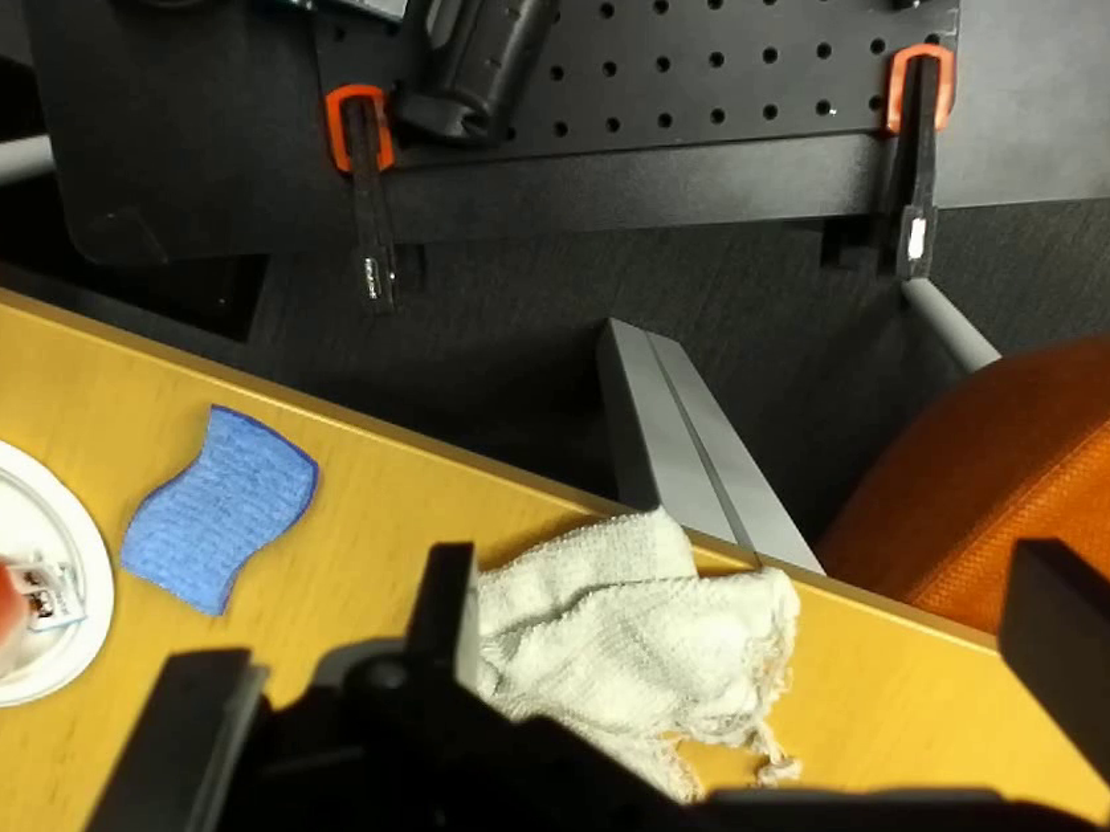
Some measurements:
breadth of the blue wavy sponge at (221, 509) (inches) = 2.4
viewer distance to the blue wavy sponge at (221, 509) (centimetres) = 53.6
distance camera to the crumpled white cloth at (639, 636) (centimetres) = 54.0
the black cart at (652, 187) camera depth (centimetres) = 48.9
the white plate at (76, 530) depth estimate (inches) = 21.5
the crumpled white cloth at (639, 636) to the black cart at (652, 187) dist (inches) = 9.4
